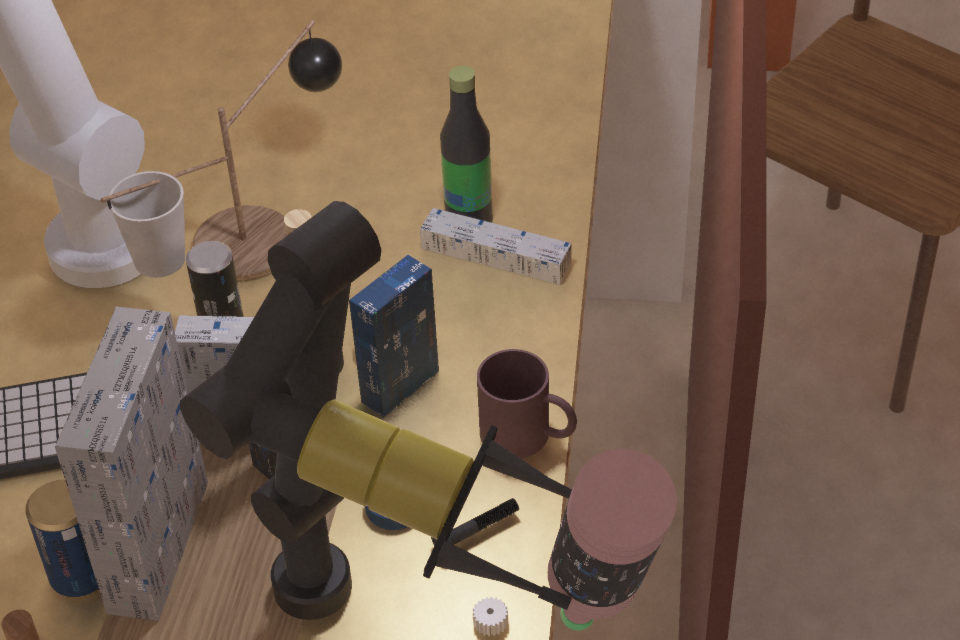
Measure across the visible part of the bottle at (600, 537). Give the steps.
Physical size ≈ 7.4 cm
Endpoints: (563, 519), (651, 562)
Size in the image = sqrt((651 - 563)^2 + (562 - 519)^2) = 98 px
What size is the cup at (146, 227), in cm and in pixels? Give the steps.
Physical size ≈ 11.9 cm
Endpoints: (145, 172), (148, 276)
Size in the image = sqrt((148 - 145)^2 + (276 - 172)^2) = 104 px
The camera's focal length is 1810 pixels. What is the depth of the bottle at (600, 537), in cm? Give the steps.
Depth = focal length * physical size / size in the image = 1810 * 7.4 / 98 = 136.7 cm
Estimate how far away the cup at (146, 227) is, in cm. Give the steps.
Depth = focal length * physical size / size in the image = 1810 * 11.9 / 104 = 207.1 cm
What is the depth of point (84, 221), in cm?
217.1
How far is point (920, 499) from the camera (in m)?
3.090
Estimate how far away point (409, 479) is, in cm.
143.2
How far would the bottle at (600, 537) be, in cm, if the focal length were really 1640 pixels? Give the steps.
Depth = focal length * physical size / size in the image = 1640 * 7.4 / 98 = 123.8 cm
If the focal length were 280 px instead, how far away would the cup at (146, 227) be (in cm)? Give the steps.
Depth = focal length * physical size / size in the image = 280 * 11.9 / 104 = 32.0 cm
